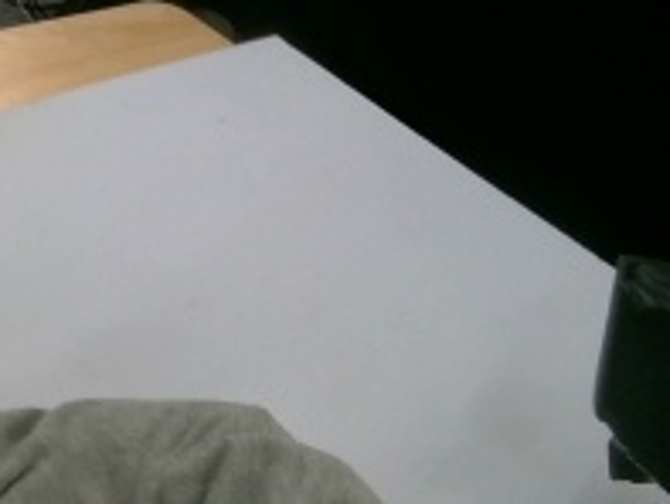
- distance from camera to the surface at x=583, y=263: 42.6 centimeters.
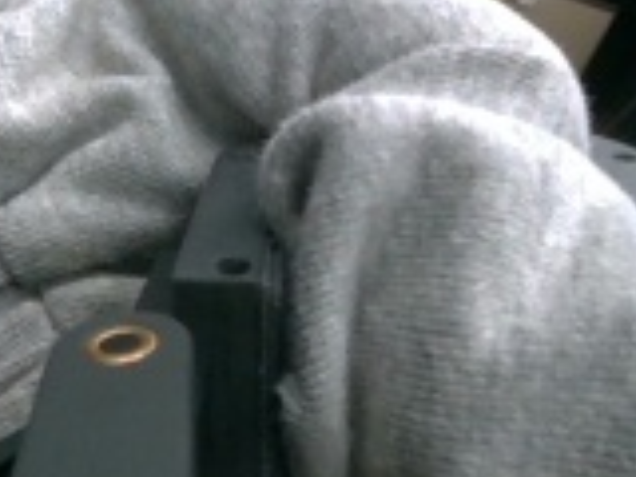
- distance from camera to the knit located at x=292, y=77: 10.5 centimeters.
